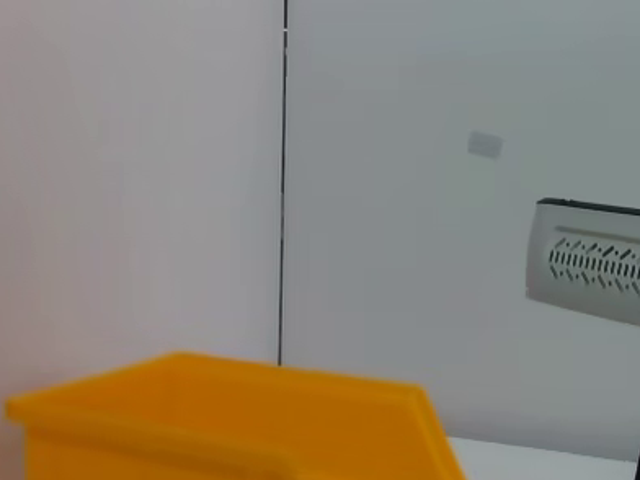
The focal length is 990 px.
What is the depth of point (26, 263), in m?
0.64
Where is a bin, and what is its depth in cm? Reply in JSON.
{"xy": [255, 467], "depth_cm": 46.3}
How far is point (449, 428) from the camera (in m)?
0.92
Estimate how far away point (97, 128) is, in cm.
69.6
